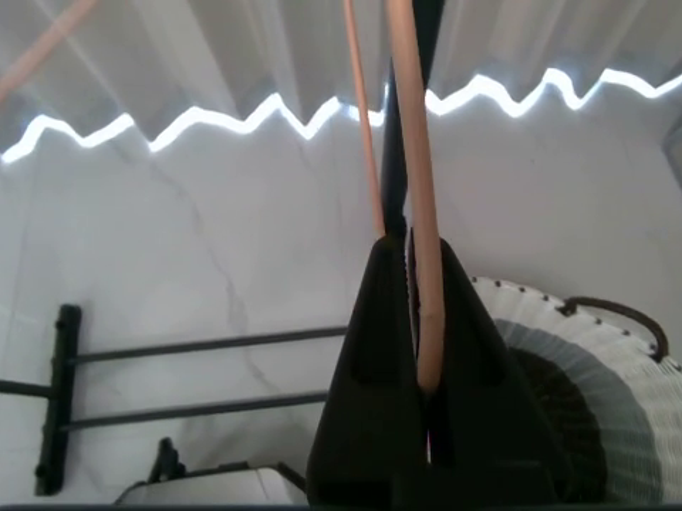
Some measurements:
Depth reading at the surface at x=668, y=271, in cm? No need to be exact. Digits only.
109

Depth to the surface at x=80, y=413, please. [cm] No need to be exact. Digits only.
105

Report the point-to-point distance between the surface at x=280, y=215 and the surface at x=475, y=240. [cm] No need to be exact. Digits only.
50

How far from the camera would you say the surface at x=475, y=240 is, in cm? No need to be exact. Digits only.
114

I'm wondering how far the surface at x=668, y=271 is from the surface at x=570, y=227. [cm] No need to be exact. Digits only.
26

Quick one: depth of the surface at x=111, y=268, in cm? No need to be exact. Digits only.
116

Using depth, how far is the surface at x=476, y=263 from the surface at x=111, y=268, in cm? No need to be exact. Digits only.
90

